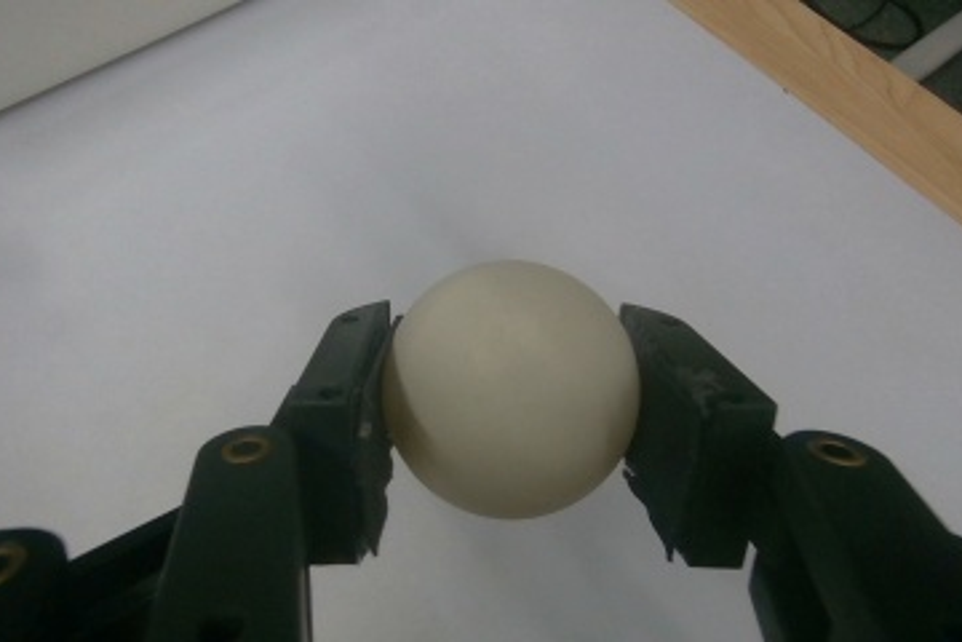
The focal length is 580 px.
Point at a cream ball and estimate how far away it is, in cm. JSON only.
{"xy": [511, 389], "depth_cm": 7.5}
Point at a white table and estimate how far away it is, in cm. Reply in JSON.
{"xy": [148, 268], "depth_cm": 24.9}
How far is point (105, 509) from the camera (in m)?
0.209
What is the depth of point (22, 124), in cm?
27.2
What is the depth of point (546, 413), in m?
0.076
